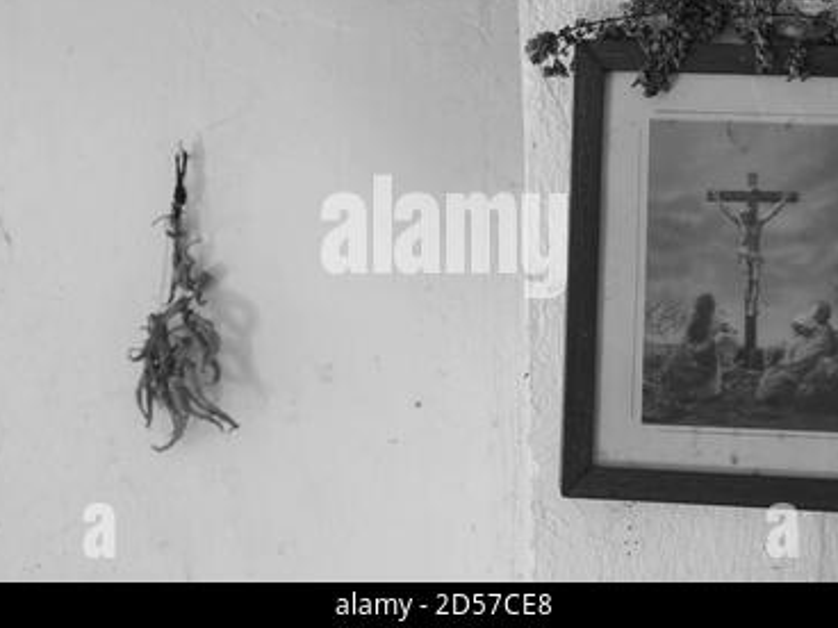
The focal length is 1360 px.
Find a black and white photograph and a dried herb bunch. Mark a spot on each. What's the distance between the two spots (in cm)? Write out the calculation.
Black and white photograph: pixel (759, 276), depth ~ 82.7 cm
Dried herb bunch: pixel (181, 335), depth ~ 95.8 cm
Gap across the image ~ 38.0 cm
Depth gap = 95.8 - 82.7 = 13.1 cm
Distance = sqrt(gap across the image**2 + depth gap**2) = sqrt(38.0**2 + 13.1**2) = 40.2 cm
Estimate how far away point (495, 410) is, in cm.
95.6
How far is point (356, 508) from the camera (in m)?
0.964
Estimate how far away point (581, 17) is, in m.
0.845
